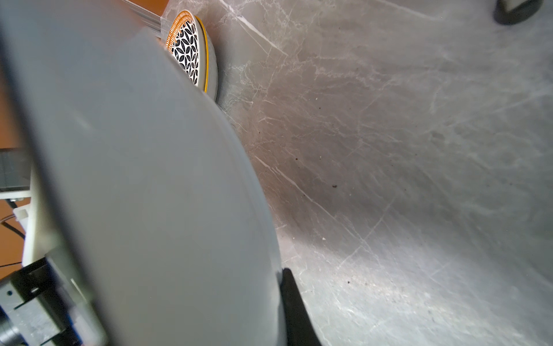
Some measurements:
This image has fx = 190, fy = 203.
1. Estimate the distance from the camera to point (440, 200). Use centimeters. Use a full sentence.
The distance between the camera and point (440, 200) comes out to 12.4 cm.
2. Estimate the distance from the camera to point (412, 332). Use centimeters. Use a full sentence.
The distance between the camera and point (412, 332) comes out to 13.5 cm.
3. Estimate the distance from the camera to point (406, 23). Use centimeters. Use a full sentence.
The distance between the camera and point (406, 23) comes out to 13.5 cm.
